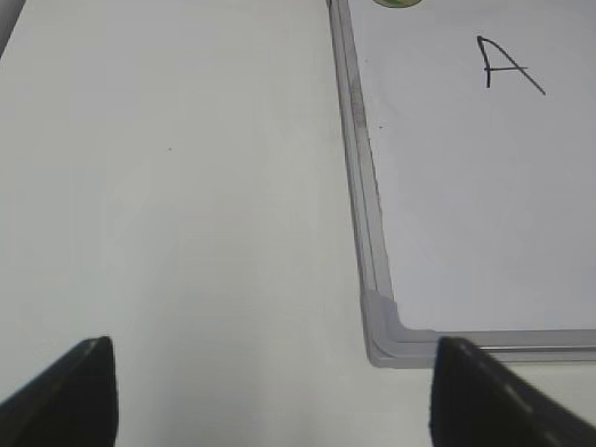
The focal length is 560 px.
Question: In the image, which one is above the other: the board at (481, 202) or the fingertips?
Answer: The board at (481, 202) appears above the fingertips in the image.

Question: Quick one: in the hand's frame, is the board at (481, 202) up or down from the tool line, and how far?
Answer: The TCP, moving up or down in the gripper frame to center on the board at (481, 202), needs to go 2.3 in down.

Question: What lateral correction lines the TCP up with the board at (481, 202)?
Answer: For the board at (481, 202): 6.6 in to the right.

